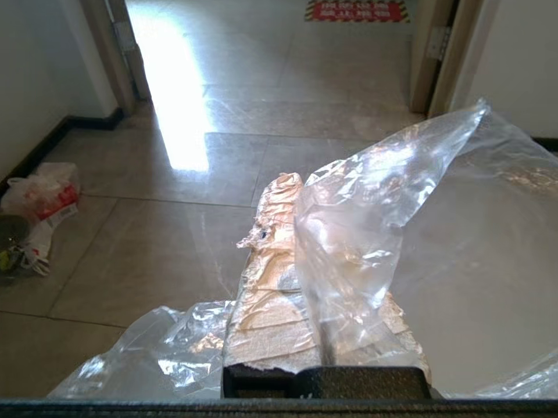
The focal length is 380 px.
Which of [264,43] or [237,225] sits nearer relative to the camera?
[237,225]

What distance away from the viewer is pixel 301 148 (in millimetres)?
1291

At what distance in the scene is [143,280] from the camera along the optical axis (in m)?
0.92

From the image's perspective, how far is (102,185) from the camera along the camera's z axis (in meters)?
1.18

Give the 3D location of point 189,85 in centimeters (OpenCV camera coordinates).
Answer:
(-39.9, -54.9, 165.8)

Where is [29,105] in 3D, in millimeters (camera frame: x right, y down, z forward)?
(-826, -342, 1221)

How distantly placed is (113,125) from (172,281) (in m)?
0.79

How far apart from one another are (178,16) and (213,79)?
37.49 inches

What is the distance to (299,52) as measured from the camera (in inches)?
74.19

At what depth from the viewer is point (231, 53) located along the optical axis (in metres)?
1.89

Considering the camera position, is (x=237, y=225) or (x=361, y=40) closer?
(x=237, y=225)

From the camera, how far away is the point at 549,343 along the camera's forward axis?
2.590ft

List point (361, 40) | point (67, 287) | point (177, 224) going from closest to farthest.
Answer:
point (67, 287) < point (177, 224) < point (361, 40)

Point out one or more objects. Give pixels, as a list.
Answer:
- trash bag (363, 221)

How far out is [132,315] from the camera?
847 millimetres

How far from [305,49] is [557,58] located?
1.13 m

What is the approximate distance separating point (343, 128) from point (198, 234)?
68.4 centimetres

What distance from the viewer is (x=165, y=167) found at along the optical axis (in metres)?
1.24
